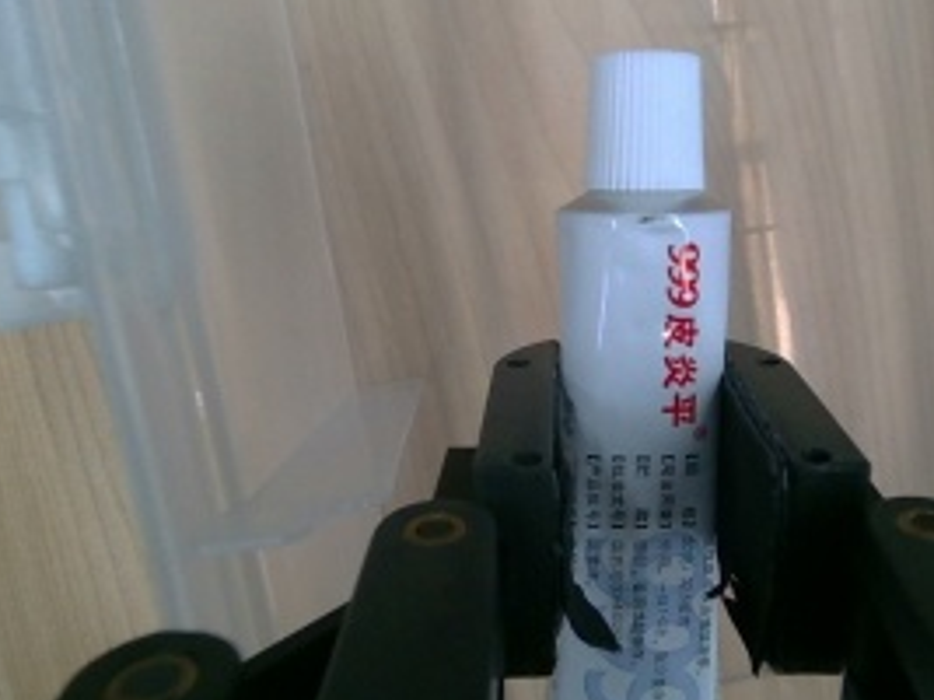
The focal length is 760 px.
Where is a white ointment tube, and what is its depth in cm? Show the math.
Location: (638, 351)
Opposite edges: (570, 408), (716, 411)
Size in the image = sqrt((716 - 570)^2 + (411 - 408)^2) = 146 px
True size ≈ 1.8 cm
Distance from the camera = focal length * true size / size in the image = 760 * 1.8 / 146 = 9.4 cm
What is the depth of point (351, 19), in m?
0.17
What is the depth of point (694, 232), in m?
0.09
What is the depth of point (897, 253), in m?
0.19
